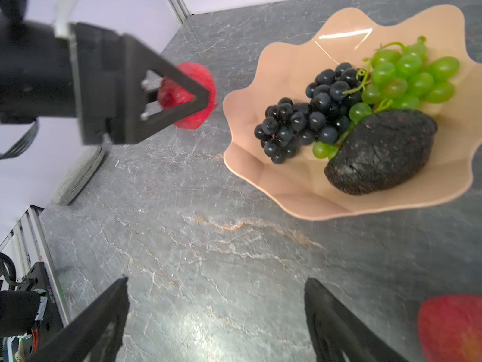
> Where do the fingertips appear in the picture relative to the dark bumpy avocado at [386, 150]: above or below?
Below
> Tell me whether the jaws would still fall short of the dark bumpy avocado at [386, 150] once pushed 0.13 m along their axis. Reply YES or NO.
NO
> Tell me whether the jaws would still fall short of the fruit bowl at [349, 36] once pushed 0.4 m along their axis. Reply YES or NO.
NO
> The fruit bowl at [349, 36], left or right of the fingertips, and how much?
Right: 6.8 in
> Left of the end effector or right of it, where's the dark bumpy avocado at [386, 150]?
Right
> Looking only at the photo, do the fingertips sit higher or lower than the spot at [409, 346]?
Higher
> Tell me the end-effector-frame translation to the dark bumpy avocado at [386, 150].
Right: 5.2 in / up: 1.3 in / forward: 3.3 in
